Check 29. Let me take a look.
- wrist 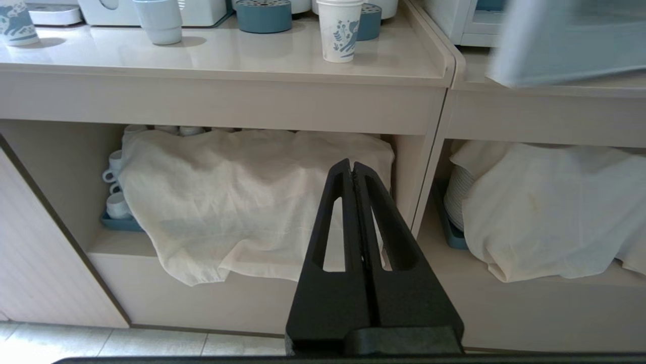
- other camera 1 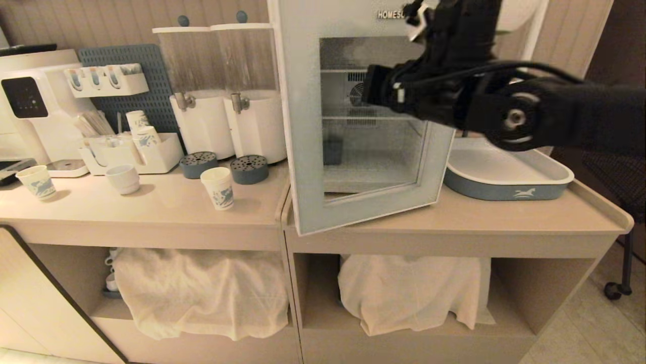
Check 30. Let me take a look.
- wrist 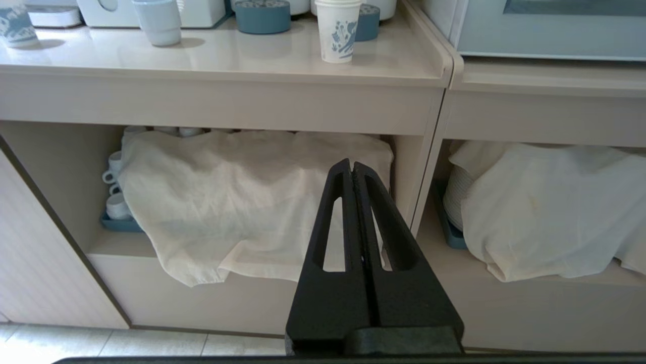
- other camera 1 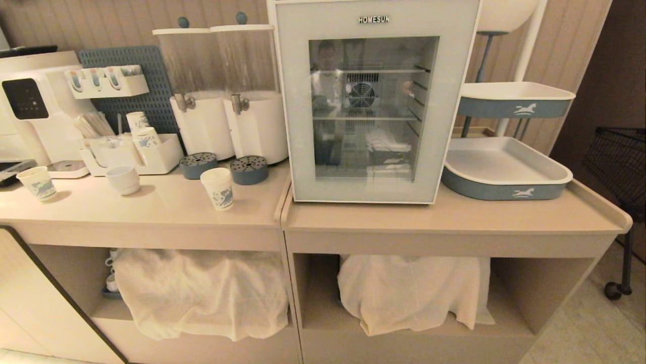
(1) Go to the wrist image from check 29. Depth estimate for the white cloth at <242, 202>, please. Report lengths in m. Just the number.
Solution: 0.811
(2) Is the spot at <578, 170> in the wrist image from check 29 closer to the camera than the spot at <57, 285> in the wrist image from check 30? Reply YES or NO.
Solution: YES
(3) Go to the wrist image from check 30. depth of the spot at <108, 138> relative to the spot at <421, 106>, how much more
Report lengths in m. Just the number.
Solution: 0.374
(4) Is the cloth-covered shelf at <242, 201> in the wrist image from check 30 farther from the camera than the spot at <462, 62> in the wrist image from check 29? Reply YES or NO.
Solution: YES
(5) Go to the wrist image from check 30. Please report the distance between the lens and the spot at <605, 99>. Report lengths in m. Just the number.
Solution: 0.509
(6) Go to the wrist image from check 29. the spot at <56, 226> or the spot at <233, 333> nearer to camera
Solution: spot at <56, 226>
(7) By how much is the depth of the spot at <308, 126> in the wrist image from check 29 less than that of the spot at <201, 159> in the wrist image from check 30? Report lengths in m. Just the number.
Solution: 0.264
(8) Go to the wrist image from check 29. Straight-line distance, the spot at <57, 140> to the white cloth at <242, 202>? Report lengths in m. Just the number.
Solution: 0.436
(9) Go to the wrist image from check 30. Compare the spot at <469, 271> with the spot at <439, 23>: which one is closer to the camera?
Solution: spot at <439, 23>
